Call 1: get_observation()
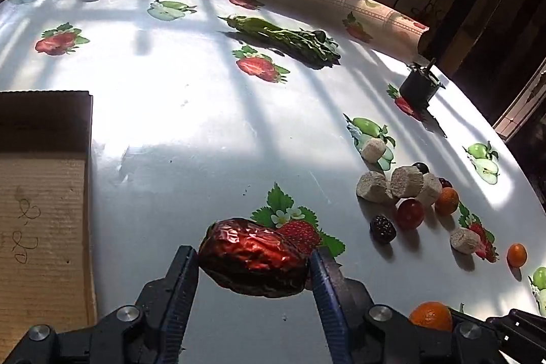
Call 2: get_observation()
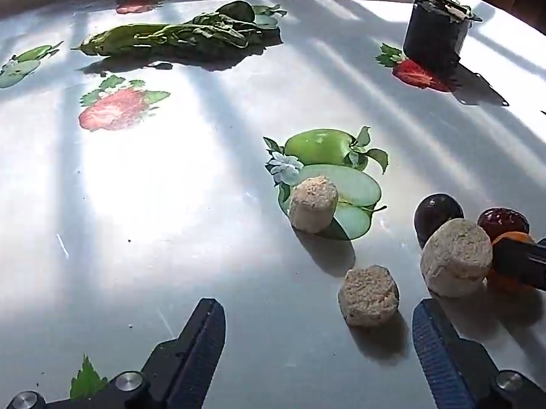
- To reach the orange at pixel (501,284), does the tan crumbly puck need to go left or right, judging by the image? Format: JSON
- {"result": "right"}
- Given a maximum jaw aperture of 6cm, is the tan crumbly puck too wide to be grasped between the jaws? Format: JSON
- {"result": false}
